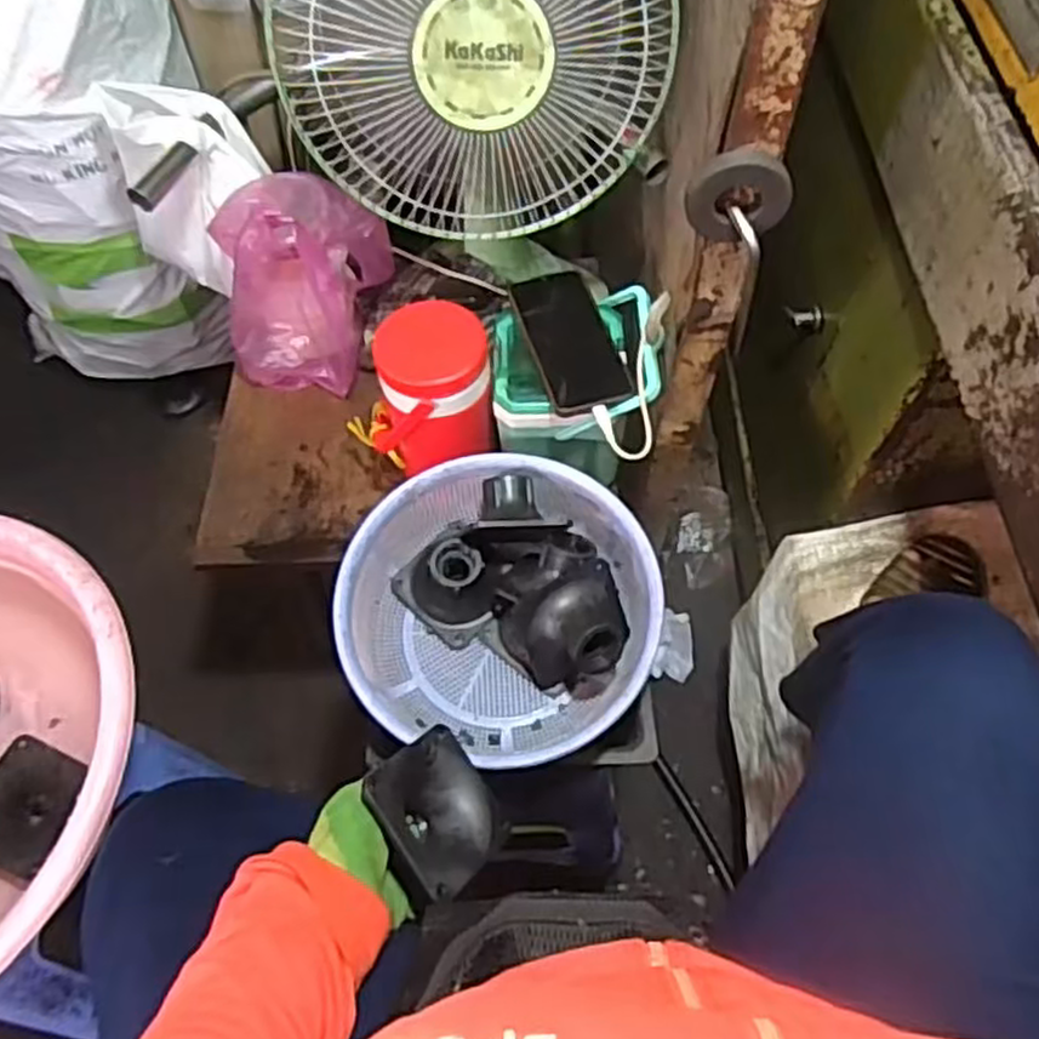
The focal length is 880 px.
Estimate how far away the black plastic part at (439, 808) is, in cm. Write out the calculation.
Edges: (394, 752), (467, 888)
True size ≈ 10.5 cm
Size in pixels = √((467 − 394)² + (888 − 752)²) = 154 px
Distance = focal length × true size ÷ size in pixels = 880 × 10.5 ÷ 154 = 60.0 cm
